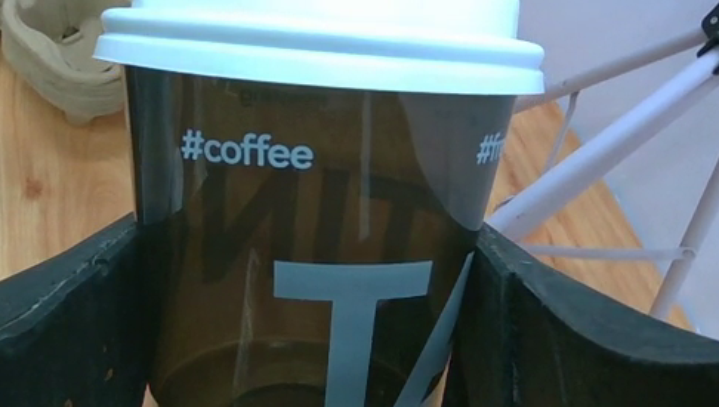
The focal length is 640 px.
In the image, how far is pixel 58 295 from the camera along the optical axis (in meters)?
0.092

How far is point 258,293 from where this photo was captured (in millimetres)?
105

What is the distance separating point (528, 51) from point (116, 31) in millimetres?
68

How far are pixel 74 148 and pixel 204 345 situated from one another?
0.409 meters

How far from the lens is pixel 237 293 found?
10.5cm

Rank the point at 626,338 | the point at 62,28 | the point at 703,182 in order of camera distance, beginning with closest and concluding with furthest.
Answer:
1. the point at 626,338
2. the point at 62,28
3. the point at 703,182

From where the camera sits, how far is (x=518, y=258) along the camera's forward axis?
0.370 ft

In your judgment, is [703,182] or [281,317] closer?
[281,317]

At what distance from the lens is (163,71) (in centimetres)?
9.5

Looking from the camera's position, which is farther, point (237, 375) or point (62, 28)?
point (62, 28)

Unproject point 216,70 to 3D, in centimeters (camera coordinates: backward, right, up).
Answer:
(-9.0, -2.1, 1.9)

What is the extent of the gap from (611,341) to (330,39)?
52 mm

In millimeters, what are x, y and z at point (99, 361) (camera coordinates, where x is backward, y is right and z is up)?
(-107, -43, -26)

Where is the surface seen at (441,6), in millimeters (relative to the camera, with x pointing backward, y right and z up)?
(-95, 13, 30)

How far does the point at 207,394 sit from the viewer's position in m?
0.115

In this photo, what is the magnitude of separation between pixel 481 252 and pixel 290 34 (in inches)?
2.17

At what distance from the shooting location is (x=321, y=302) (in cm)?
10.5

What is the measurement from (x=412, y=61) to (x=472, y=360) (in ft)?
0.206

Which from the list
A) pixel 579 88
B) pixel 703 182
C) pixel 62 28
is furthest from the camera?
pixel 703 182

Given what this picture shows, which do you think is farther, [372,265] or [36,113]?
[36,113]

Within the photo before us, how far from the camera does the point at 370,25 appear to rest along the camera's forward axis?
89 millimetres

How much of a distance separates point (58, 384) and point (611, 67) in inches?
18.84

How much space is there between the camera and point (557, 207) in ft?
1.537
